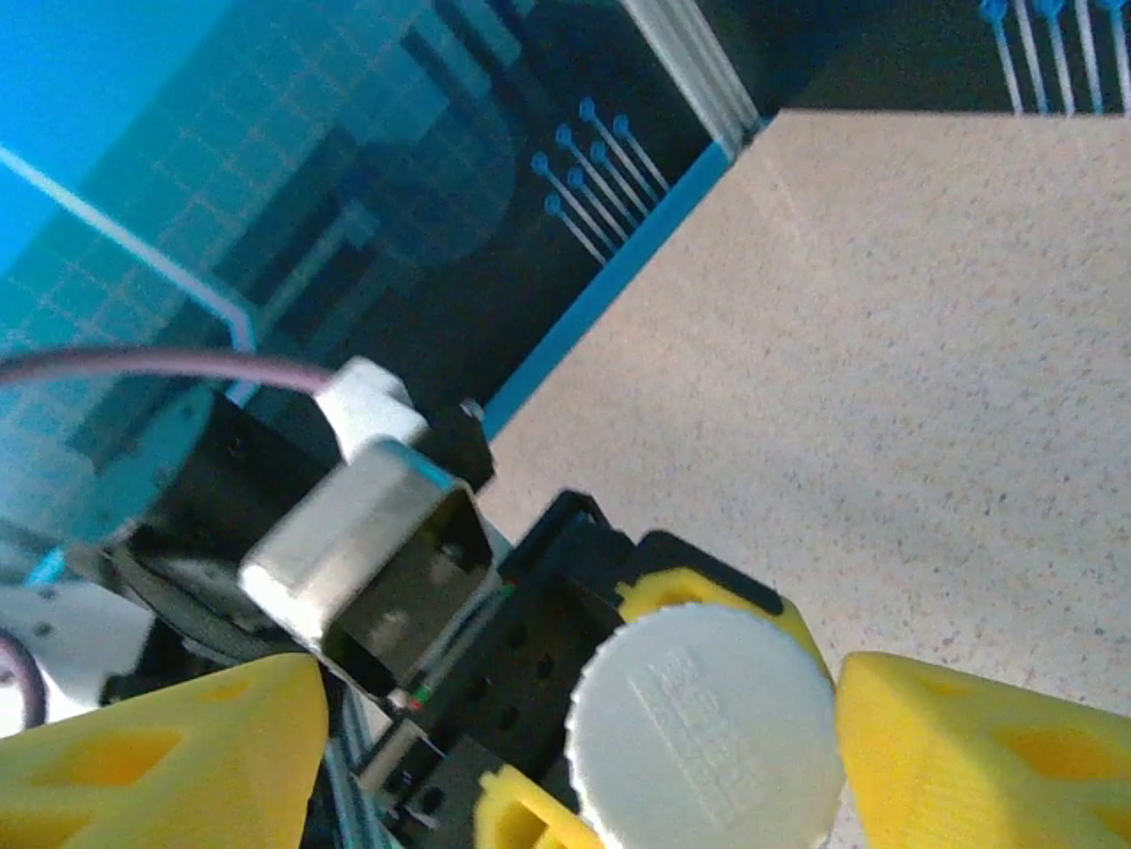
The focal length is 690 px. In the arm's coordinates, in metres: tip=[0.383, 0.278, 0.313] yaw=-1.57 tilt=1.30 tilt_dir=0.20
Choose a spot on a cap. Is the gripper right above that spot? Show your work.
Cap: at (707, 733)
Going straight down, the gripper lands at: (648, 728)
Offset right in the picture ≈ 0.007 m
Offset up in the picture ≈ -0.001 m
Picture right, in the arm's axes = (cos(yaw), sin(yaw)) = (cos(-1.57), sin(-1.57)) = (0.001, -1.000)
Picture up, in the arm's axes = (-sin(yaw), cos(yaw)) = (1.000, 0.001)
Move = offset right · picture right + offset up · picture up = 0.007 · (0.001, -1.000) + (-0.001) · (1.000, 0.001) = (-0.001, -0.007) m
New position = tip + move = (0.383, 0.278) + (-0.001, -0.007) = (0.382, 0.271) m
Length of the move = √((-0.001)² + (-0.007)²) = 0.007 m
Lined up (within 0.02 m)? 0.007 < 0.02, so yes
